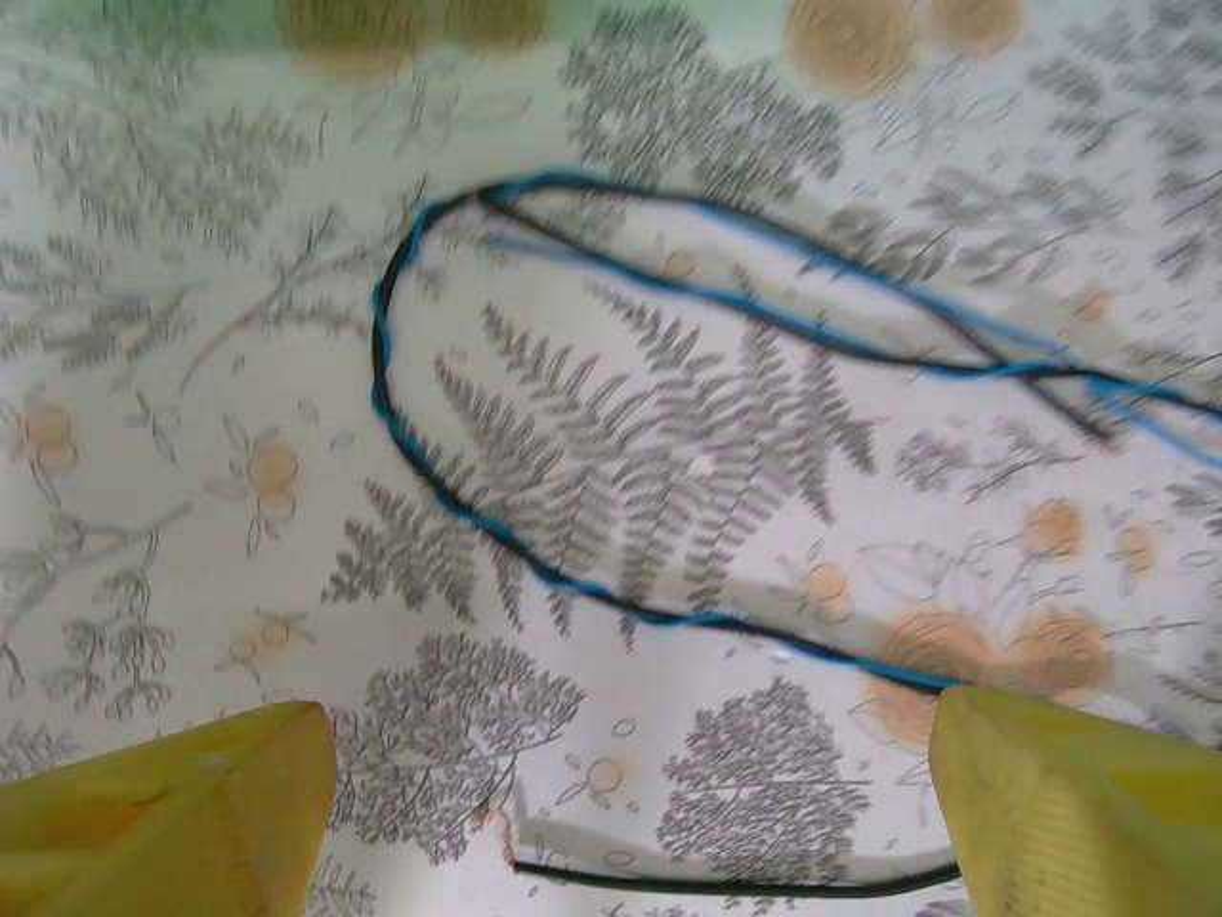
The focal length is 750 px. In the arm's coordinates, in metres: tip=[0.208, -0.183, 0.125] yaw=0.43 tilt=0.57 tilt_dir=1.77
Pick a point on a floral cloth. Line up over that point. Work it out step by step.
Floral cloth: pixel (226, 545)
Going straight down, the gripper lands at: (570, 626)
Error right in the picture ≈ -0.090 m
Error up in the picture ≈ 0.024 m
Picture right, in the arm's axes = (cos(yaw), sin(yaw)) = (cos(0.43), sin(0.43)) = (0.909, 0.417)
Picture up, in the arm's axes = (-sin(yaw), cos(yaw)) = (-0.417, 0.909)
Move = error right × picture right + error up × picture up = -0.090 × (0.909, 0.417) + 0.024 × (-0.417, 0.909) = (-0.092, -0.016) m
New position = tip + move = (0.208, -0.183) + (-0.092, -0.016) = (0.116, -0.199) m
Length of the move = √((-0.092)² + (-0.016)²) = 0.093 m
Lined up before moving (within 0.02 m)? 0.093 ≥ 0.02, so no
